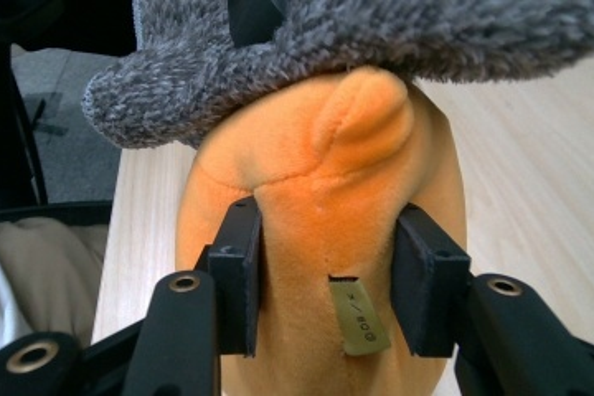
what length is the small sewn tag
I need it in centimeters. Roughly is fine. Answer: approximately 2 cm
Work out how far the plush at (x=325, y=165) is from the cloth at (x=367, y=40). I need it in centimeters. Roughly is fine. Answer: approximately 3 cm
